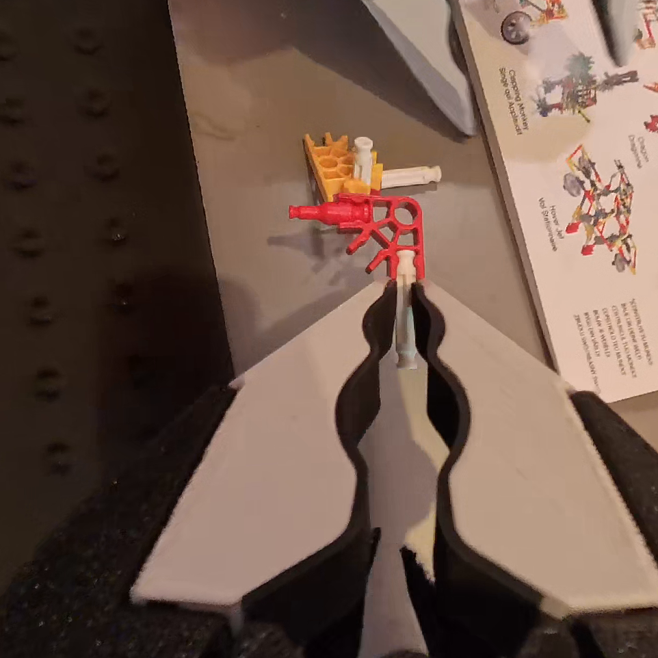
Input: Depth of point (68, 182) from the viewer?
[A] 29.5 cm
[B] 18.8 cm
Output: B
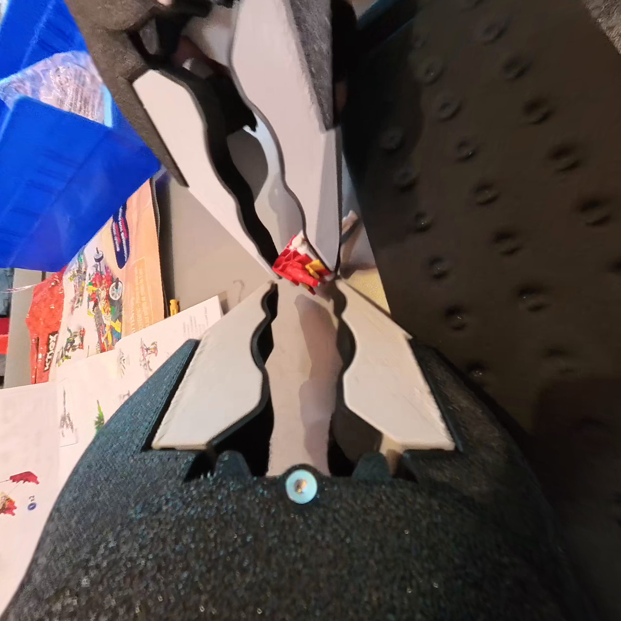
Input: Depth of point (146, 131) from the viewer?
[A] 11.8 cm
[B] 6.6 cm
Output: A
